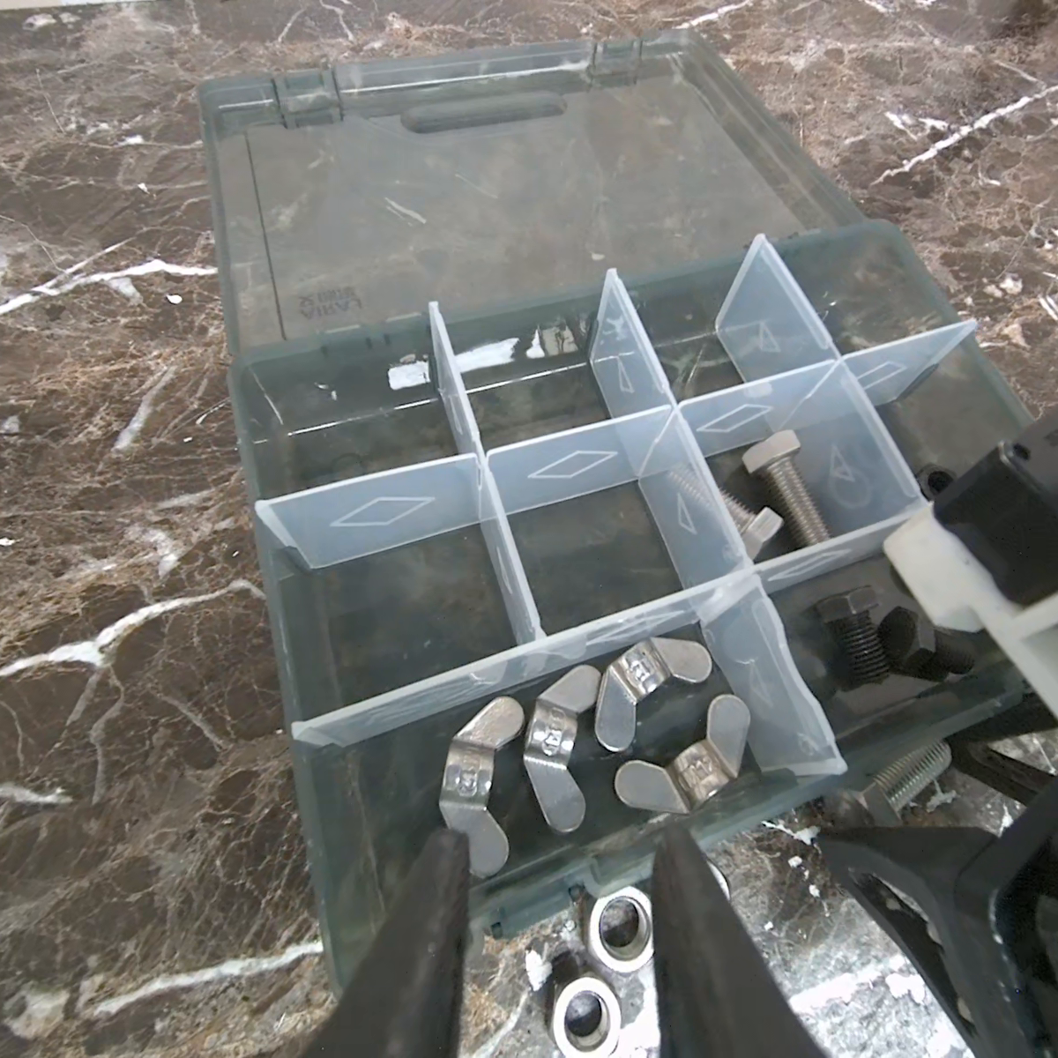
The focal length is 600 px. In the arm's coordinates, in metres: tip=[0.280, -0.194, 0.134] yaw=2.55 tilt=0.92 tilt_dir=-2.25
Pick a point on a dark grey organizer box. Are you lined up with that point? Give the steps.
Dark grey organizer box: pixel (305, 804)
Where the gripper would land if lowered straight down: (514, 851)
Gap right in the image ≈ -0.060 m
Gap up in the image ≈ 0.013 m
Image right, in the arm's axes = (cos(yaw), sin(yaw)) = (cos(2.55), sin(2.55)) = (-0.830, 0.558)
Image up, in the arm's axes = (-sin(yaw), cos(yaw)) = (-0.558, -0.830)
Move = gap right * image right + gap up * image up = -0.060 * (-0.830, 0.558) + 0.013 * (-0.558, -0.830) = (0.043, -0.044) m
Target = tip + move = (0.280, -0.194) + (0.043, -0.044) = (0.323, -0.238) m
Distance to move = sqrt(0.043^2 + (-0.044)^2) = 0.062 m
Lined up (within 0.02 m)? 0.062 >= 0.02, so no
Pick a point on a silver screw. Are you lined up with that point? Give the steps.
Silver screw: pixel (905, 778)
Where the gripper would land if lowered straight down: (514, 851)
Gap right in the image ≈ 0.145 m
Gap up in the image ≈ 0.020 m
Image right, in the arm's axes = (cos(yaw), sin(yaw)) = (cos(2.55), sin(2.55)) = (-0.830, 0.558)
Image up, in the arm's axes = (-sin(yaw), cos(yaw)) = (-0.558, -0.830)
Move = gap right * image right + gap up * image up = 0.145 * (-0.830, 0.558) + 0.020 * (-0.558, -0.830) = (-0.132, 0.064) m
Target = tip + move = (0.280, -0.194) + (-0.132, 0.064) = (0.148, -0.130) m
Distance to move = sqrt((-0.132)^2 + 0.064^2) = 0.147 m
Lined up (within 0.02 m)? 0.147 >= 0.02, so no
